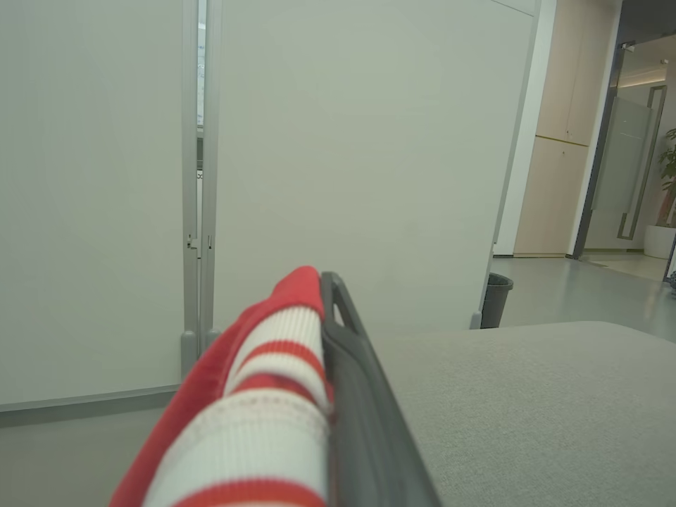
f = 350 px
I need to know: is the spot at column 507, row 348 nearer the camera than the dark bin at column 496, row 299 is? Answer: yes
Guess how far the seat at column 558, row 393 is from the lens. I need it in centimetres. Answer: 54.6cm
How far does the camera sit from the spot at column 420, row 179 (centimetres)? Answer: 111.1cm
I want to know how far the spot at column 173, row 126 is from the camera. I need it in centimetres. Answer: 78.4cm
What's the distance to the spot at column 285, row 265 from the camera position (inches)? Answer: 38.7in
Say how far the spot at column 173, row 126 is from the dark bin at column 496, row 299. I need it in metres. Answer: 1.339m
